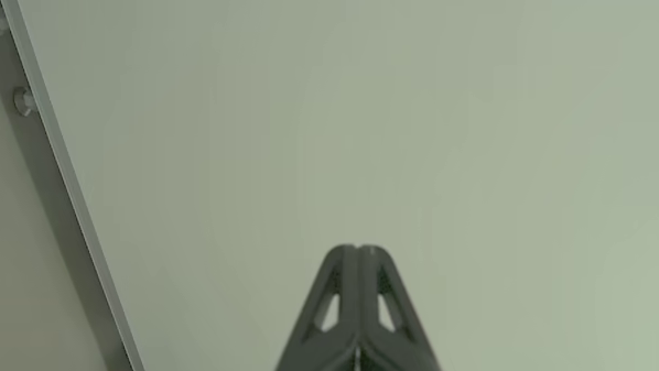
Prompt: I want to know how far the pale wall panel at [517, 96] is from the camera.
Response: About 55.5 centimetres.

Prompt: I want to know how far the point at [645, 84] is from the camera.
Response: About 52.7 centimetres.

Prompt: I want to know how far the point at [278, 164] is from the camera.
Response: About 62.7 centimetres.

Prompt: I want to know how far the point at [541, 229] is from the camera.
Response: About 62.4 centimetres.

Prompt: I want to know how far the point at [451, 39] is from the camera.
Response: About 53.9 centimetres.

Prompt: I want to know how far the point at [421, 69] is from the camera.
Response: About 55.8 centimetres.

